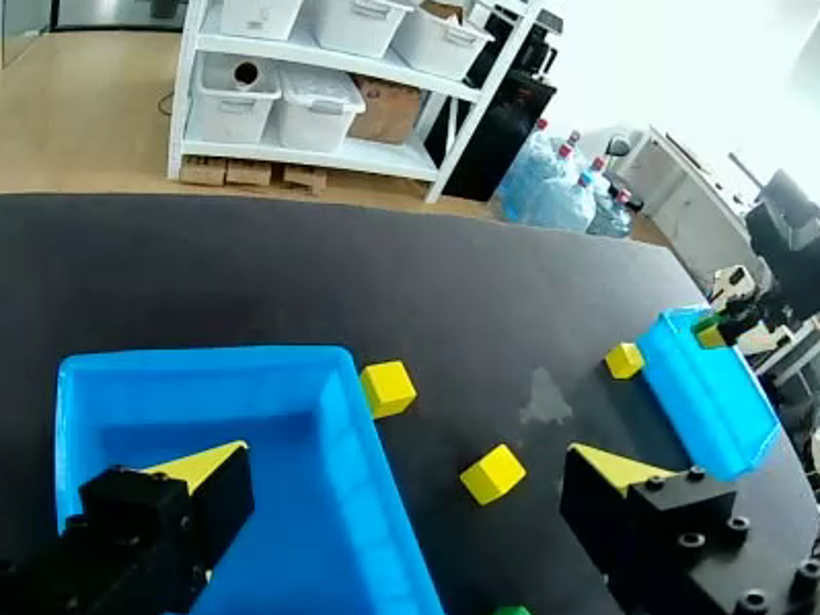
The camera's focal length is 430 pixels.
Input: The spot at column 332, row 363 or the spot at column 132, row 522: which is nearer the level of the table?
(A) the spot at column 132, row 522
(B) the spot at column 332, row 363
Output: B
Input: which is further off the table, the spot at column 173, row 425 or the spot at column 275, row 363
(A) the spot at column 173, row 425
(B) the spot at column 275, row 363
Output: B
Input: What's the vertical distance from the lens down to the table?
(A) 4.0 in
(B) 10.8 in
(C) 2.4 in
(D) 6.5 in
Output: B
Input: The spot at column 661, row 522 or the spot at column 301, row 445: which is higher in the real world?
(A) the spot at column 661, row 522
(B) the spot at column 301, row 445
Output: A
